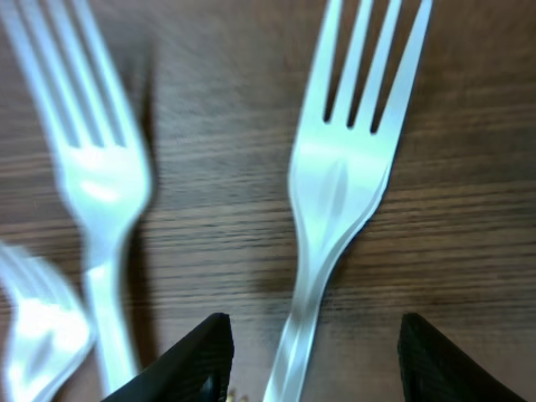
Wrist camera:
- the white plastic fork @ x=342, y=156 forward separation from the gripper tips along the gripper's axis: 2.5 cm.
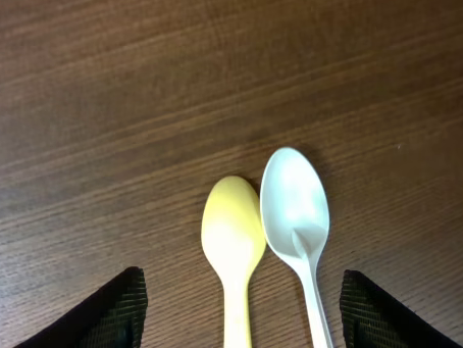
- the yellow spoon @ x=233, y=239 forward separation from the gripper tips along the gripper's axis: 6.6 cm.
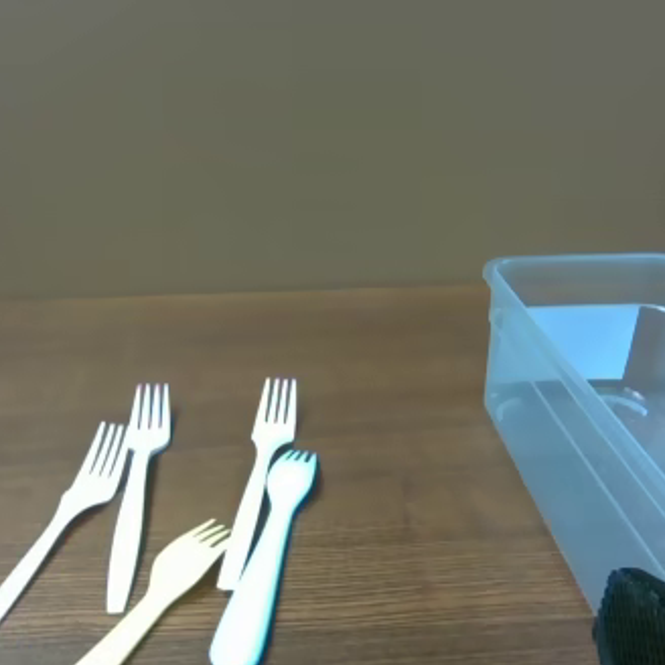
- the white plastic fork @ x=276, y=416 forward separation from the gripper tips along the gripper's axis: 31.0 cm.
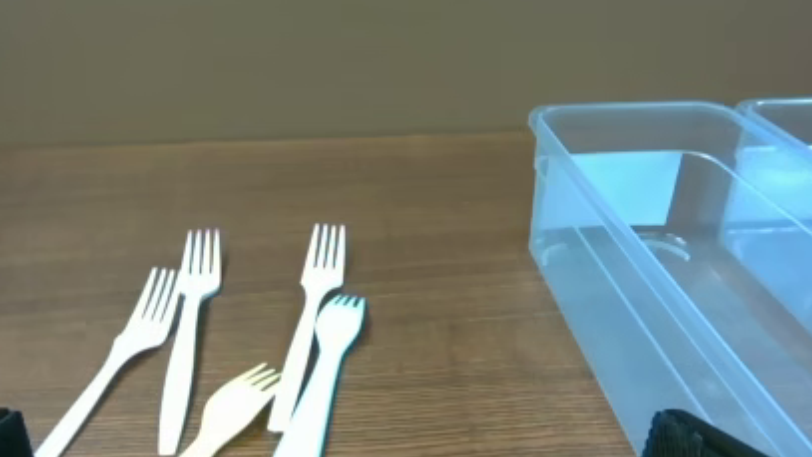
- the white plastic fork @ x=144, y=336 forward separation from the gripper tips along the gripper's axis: 23.6 cm.
